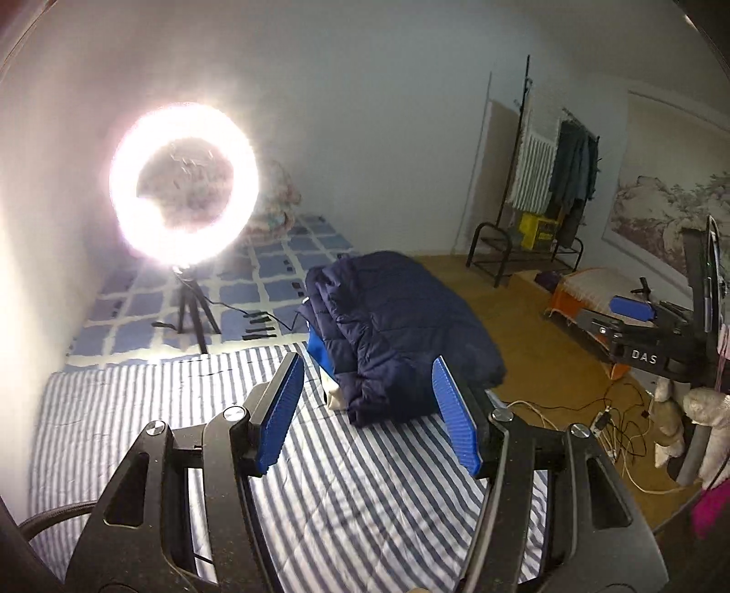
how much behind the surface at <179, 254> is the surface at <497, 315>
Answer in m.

1.236m

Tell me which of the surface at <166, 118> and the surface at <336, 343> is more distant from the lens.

the surface at <336, 343>

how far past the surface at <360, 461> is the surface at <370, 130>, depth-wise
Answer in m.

1.104m

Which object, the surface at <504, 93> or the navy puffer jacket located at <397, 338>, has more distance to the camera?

the surface at <504, 93>

